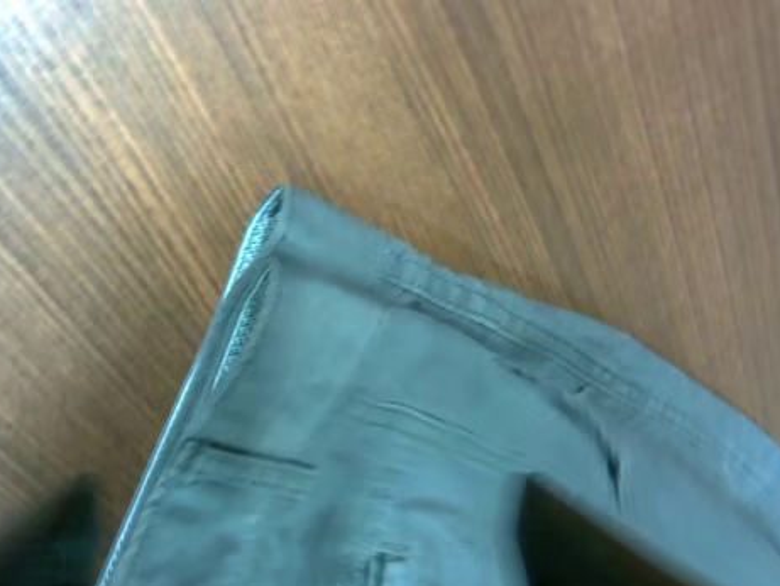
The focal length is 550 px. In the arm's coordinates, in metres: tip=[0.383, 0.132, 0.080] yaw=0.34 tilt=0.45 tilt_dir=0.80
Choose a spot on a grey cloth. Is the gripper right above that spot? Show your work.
Grey cloth: at (395, 388)
Spot straight below the gripper: (194, 341)
Error right in the image ~ 0.076 m
Error up in the image ~ -0.029 m
Image right, in the arm's axes = (cos(yaw), sin(yaw)) = (cos(0.34), sin(0.34)) = (0.943, 0.333)
Image up, in the arm's axes = (-sin(yaw), cos(yaw)) = (-0.333, 0.943)
Move = error right * image right + error up * image up = 0.076 * (0.943, 0.333) + (-0.029) * (-0.333, 0.943) = (0.081, -0.002) m
Target = tip + move = (0.383, 0.132) + (0.081, -0.002) = (0.464, 0.130) m
Distance to move = sqrt(0.081**2 + (-0.002)**2) = 0.081 m
Lined up (within 0.02 m)? 0.081 >= 0.02, so no
